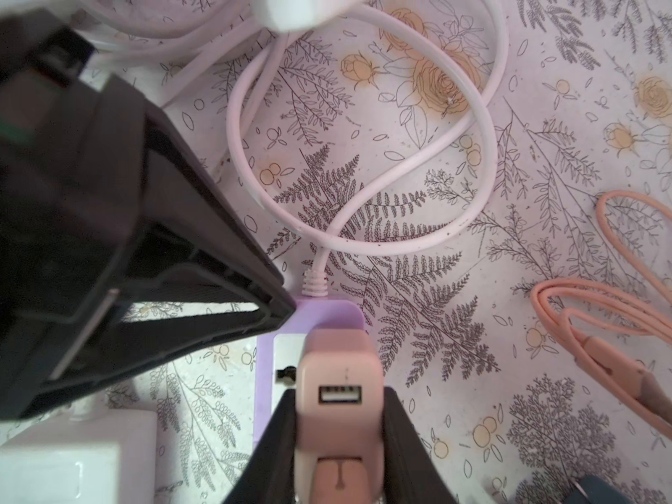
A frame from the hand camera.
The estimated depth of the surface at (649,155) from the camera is 18 centimeters.
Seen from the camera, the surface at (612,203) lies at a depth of 17 centimeters.
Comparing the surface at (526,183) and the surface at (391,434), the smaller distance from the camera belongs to the surface at (391,434).
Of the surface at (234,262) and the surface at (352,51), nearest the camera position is the surface at (234,262).
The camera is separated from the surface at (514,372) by 16 centimeters.
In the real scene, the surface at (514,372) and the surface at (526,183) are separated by 11 centimeters, point to point.
